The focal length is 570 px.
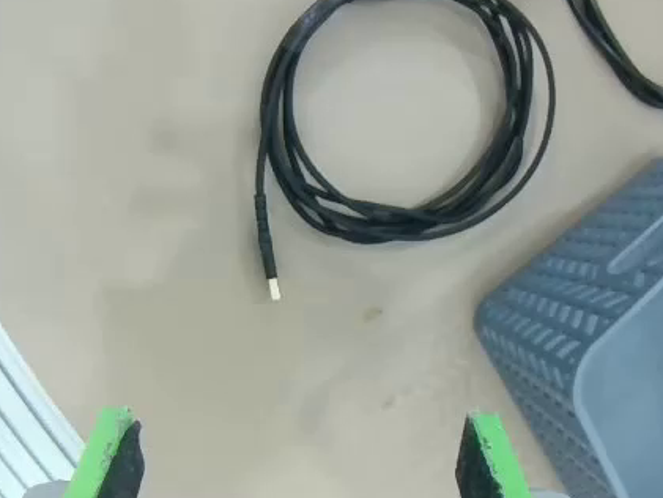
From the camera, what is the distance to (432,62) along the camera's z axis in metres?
0.323

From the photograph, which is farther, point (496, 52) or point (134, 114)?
point (496, 52)

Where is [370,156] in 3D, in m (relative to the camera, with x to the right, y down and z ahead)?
(0.022, -0.053, 0.323)

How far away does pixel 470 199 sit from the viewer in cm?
32.9

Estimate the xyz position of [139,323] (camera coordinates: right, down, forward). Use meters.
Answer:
(-0.107, 0.041, 0.305)

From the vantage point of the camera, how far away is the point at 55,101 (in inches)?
11.42

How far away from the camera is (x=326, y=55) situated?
0.313 metres

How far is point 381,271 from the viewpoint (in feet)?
1.088

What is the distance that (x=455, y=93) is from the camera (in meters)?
0.328

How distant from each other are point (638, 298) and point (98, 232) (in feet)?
0.905

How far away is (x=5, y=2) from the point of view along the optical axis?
280 millimetres

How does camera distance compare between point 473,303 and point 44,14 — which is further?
point 473,303

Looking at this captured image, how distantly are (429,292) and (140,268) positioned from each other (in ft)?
0.552

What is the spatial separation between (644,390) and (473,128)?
0.242 meters

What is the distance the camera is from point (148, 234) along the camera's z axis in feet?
0.995

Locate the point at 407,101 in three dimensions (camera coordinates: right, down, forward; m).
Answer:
(0.043, -0.086, 0.323)

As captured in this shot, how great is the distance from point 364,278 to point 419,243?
39 millimetres

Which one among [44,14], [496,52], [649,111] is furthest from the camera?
[649,111]

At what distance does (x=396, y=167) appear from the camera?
0.327m

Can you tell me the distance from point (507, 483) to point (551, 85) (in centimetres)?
27.1

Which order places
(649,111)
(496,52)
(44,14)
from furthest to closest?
(649,111) → (496,52) → (44,14)

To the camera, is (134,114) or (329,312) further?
(329,312)

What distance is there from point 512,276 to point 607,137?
0.119 metres
